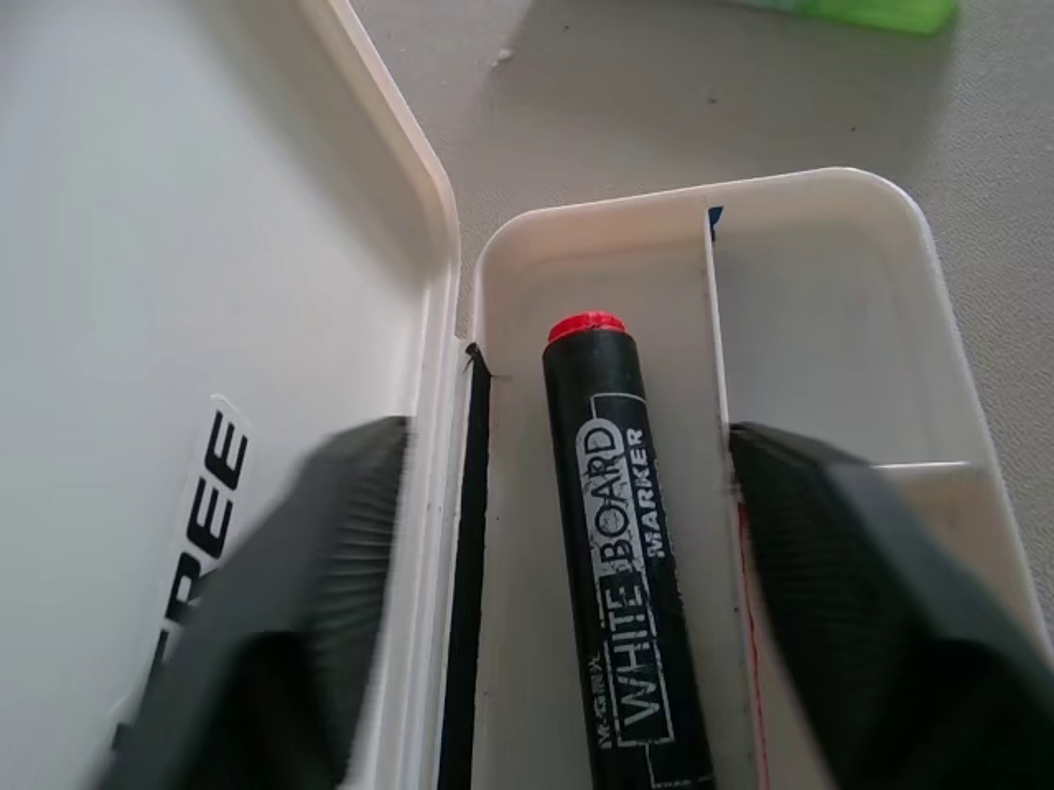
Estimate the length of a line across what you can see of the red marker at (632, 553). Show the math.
Real span ~ 1.8 cm
Edge pixels: (566, 564), (670, 547)
Span in pixels = sqrt((670 - 566)**2 + (564 - 547)**2) = 105 px
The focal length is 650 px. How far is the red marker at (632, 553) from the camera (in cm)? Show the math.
Distance from the camera = focal length * real span / span in pixels = 650 * 1.8 / 105 = 11.1 cm
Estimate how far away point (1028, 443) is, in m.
0.108
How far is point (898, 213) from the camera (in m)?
0.129
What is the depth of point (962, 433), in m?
0.110
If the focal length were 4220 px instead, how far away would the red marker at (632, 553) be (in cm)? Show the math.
Distance from the camera = focal length * real span / span in pixels = 4220 * 1.8 / 105 = 72.3 cm
